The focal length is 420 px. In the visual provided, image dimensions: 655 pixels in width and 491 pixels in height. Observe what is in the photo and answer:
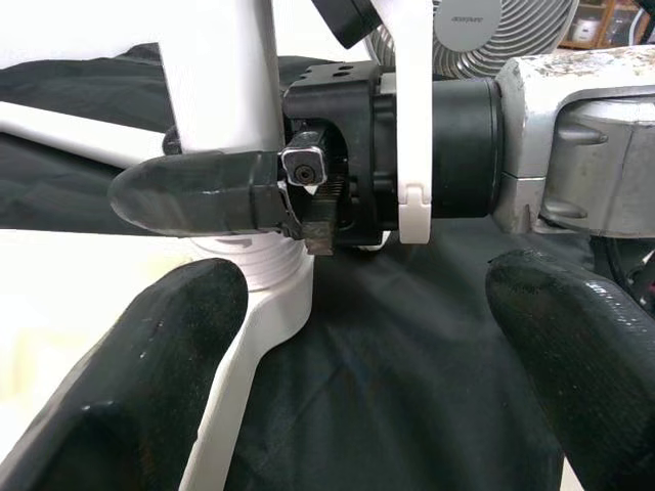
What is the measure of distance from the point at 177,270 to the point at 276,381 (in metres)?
0.094

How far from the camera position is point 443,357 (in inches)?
6.71

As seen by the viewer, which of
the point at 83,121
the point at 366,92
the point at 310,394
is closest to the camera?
the point at 366,92

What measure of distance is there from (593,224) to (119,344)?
0.116 meters

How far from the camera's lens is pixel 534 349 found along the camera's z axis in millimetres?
80

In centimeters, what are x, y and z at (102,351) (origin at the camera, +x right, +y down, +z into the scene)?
(-3.4, 1.6, 6.2)

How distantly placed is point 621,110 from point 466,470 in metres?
0.115

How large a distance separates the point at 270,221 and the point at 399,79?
0.051m

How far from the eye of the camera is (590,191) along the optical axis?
109mm

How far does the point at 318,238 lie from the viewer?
11.5 cm

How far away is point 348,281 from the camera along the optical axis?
0.207m

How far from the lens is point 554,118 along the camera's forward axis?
0.337 feet

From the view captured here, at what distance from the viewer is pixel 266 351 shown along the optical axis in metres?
0.173

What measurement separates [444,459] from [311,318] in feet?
0.261

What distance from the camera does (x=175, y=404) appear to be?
65 millimetres

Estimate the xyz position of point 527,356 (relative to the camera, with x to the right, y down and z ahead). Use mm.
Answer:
(39, 22, 83)

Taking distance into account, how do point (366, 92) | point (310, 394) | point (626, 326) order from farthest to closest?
1. point (310, 394)
2. point (366, 92)
3. point (626, 326)

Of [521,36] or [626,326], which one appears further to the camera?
[521,36]

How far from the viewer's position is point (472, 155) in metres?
0.116

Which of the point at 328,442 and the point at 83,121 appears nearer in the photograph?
the point at 328,442

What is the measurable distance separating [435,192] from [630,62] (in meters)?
0.057

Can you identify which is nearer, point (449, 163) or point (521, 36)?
point (449, 163)

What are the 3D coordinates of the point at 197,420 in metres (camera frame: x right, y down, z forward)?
(-0.024, 0.032, 0.075)
